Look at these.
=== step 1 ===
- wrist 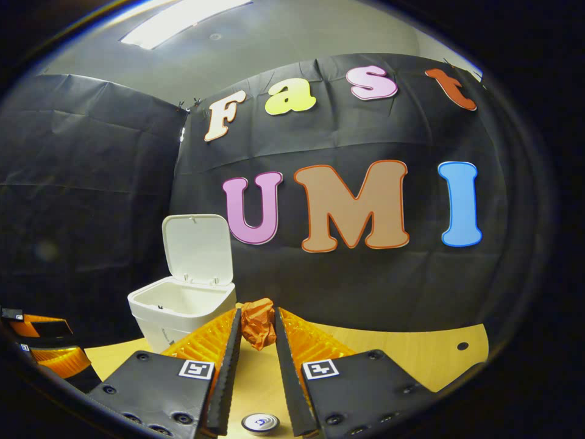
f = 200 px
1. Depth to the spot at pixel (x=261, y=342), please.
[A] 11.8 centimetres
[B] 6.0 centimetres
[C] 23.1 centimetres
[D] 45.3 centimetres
A
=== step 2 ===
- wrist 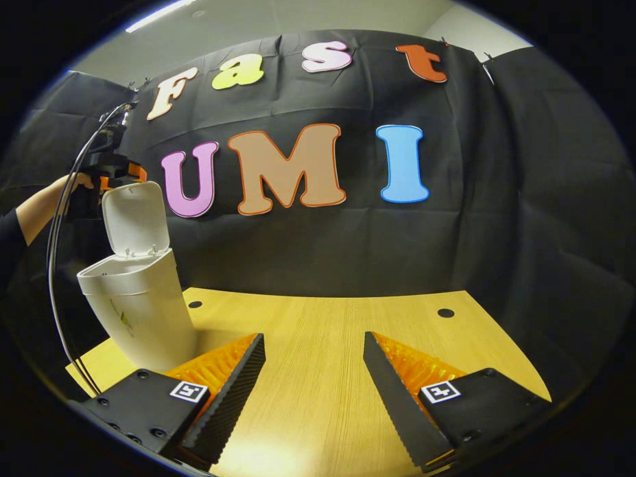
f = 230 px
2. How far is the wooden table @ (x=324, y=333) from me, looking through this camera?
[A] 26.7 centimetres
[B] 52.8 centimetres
B
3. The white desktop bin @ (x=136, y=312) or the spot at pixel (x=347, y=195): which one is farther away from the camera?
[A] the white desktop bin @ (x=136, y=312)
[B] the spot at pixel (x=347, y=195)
B
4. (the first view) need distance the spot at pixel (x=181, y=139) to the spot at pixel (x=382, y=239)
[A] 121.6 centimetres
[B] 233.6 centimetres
A
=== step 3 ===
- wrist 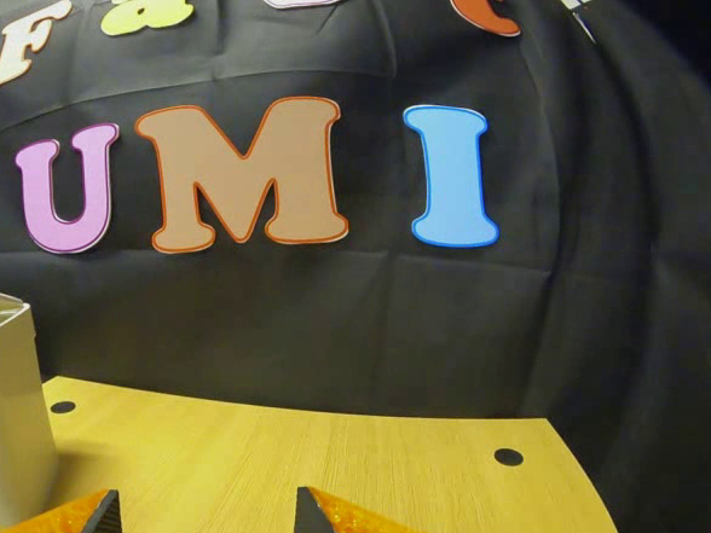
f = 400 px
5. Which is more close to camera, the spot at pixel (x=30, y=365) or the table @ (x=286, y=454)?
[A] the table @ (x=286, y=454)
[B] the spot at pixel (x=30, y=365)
B
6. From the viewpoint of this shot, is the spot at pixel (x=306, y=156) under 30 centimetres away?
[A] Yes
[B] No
B
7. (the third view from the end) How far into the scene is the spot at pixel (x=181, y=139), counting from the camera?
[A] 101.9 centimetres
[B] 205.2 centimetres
A
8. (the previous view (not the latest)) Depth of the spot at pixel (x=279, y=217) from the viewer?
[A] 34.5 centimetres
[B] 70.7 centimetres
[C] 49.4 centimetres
B
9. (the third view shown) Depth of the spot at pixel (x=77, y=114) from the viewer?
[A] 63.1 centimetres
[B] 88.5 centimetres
A
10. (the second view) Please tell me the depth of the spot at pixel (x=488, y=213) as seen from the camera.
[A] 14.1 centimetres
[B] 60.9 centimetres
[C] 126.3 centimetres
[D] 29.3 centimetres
B
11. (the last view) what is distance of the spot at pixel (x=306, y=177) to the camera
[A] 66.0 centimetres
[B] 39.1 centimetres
A
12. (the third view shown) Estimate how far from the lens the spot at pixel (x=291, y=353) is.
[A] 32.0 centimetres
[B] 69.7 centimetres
B
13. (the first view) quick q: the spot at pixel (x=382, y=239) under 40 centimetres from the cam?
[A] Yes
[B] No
B
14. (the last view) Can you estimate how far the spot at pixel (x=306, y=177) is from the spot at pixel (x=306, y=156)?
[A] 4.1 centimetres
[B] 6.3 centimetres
A
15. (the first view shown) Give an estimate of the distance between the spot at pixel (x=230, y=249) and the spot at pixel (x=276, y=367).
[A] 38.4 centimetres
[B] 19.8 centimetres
A
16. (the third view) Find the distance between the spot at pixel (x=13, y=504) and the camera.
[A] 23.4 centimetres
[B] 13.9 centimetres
A
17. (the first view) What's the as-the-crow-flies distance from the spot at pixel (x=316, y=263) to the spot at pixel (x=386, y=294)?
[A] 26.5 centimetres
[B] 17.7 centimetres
A
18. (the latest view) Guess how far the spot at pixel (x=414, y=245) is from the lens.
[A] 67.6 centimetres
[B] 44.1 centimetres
A
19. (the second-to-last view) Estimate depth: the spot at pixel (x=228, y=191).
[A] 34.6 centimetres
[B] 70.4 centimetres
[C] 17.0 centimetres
B
